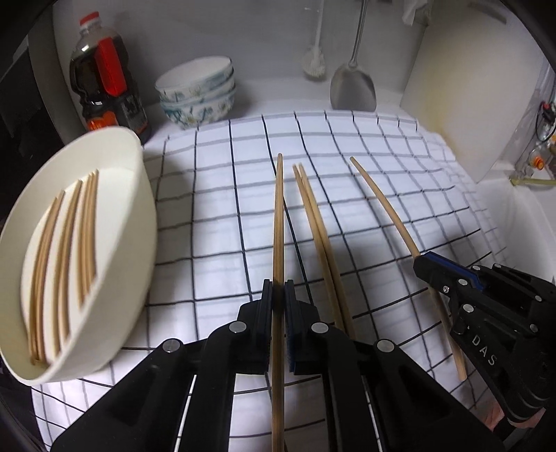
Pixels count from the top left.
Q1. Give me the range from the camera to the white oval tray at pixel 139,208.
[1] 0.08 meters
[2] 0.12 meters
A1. 2

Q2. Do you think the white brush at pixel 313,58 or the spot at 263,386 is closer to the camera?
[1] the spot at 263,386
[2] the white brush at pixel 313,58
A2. 1

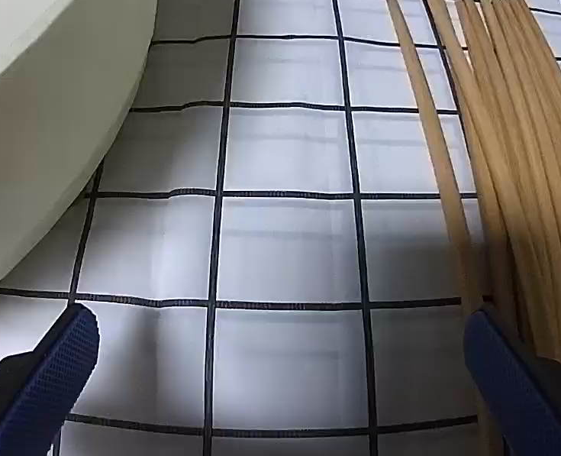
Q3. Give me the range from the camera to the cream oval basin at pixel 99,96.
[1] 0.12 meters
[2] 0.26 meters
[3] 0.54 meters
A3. 1

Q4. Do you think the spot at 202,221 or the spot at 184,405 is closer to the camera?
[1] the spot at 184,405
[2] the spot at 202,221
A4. 1

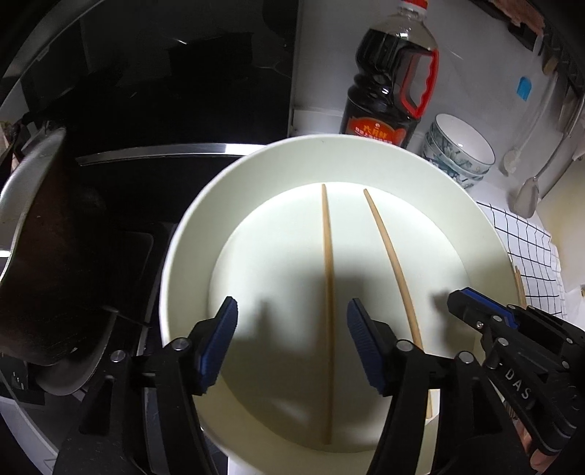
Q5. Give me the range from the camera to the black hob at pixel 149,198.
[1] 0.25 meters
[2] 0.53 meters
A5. 1

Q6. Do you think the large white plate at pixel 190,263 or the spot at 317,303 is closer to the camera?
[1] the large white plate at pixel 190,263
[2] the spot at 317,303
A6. 1

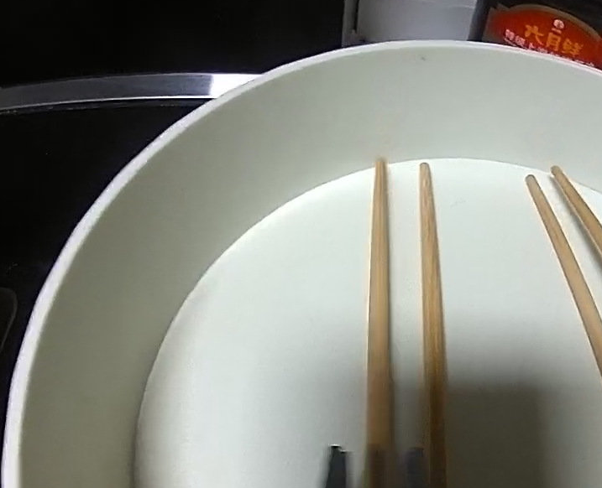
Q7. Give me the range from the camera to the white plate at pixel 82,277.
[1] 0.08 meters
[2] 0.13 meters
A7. 2

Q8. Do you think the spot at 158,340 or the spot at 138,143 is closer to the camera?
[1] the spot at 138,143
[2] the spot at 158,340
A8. 2

